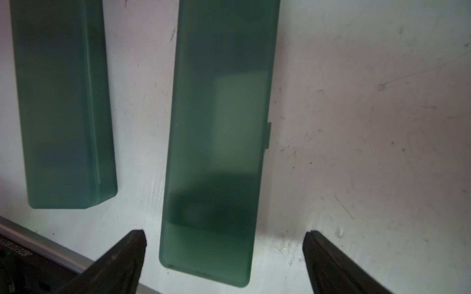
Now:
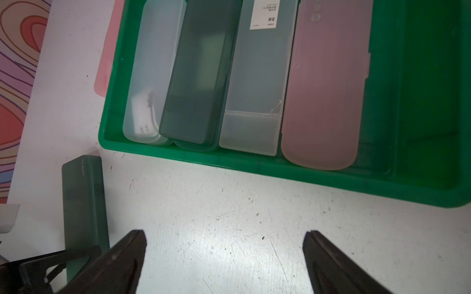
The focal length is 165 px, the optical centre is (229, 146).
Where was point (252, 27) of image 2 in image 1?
out of view
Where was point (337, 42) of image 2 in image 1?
out of view
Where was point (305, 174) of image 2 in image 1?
out of view
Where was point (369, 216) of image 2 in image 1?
out of view
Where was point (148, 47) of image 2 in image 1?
out of view
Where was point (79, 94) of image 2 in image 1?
out of view
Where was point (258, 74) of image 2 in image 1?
out of view
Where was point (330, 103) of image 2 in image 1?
out of view
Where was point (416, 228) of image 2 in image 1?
out of view
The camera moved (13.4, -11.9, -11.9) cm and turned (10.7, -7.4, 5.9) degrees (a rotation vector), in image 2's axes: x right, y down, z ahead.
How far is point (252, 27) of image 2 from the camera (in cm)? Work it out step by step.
Same point in image 1: out of view, so can't triangulate
Depth by eye ≈ 21.7 cm
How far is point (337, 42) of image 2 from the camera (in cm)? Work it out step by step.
Same point in image 1: out of view, so can't triangulate
Depth by eye ≈ 19.0 cm
